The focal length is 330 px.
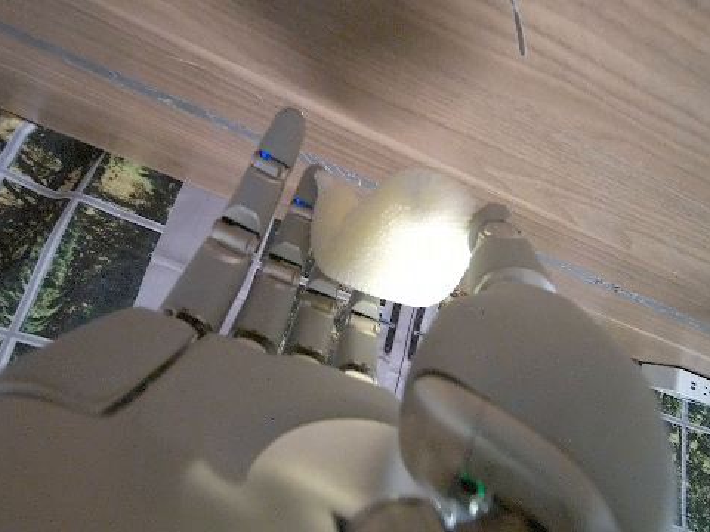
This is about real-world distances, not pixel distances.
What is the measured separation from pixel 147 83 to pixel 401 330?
1.546ft

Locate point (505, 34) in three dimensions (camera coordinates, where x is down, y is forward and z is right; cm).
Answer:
(-9.7, 15.3, 6.8)

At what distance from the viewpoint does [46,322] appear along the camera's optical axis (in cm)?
46.3

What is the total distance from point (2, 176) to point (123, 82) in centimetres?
36.8

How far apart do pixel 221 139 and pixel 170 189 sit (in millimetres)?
246

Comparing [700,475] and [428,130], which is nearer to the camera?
[428,130]

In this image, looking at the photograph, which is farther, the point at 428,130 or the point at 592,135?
the point at 428,130

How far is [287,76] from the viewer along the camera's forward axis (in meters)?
0.224

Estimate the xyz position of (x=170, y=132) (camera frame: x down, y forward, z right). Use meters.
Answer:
(-0.137, 0.368, -0.204)

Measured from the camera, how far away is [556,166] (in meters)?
0.223

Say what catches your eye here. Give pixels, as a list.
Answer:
- pale sponge [401,235]

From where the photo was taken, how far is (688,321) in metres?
0.412

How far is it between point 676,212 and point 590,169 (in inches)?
2.86

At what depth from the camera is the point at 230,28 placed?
20.1 centimetres

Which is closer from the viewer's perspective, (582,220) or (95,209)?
(582,220)

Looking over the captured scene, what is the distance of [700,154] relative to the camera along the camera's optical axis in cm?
17.9

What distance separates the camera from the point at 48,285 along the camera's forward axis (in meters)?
0.470

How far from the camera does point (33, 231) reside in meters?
0.483
